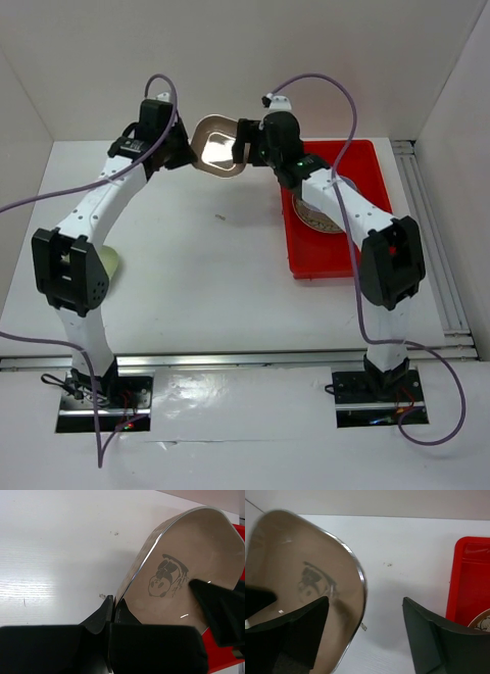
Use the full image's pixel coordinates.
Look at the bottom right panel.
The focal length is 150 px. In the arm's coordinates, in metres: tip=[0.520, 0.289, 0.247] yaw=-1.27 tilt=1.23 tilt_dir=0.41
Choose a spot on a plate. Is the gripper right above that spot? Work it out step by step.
Plate: at (303, 578)
Spot straight below the gripper: (364, 600)
Error right in the picture ≈ -0.076 m
Error up in the picture ≈ 0.029 m
Picture right, in the arm's axes = (cos(yaw), sin(yaw)) = (cos(-1.27), sin(-1.27)) = (0.296, -0.955)
Picture up, in the arm's axes = (-sin(yaw), cos(yaw)) = (0.955, 0.296)
Move = error right · picture right + error up · picture up = -0.076 · (0.296, -0.955) + 0.029 · (0.955, 0.296) = (0.005, 0.081) m
New position = tip + move = (0.520, 0.289) + (0.005, 0.081) = (0.525, 0.370) m
Distance to move = √(0.005² + 0.081²) = 0.081 m
Lined up (within 0.02 m)? 0.081 ≥ 0.02, so no
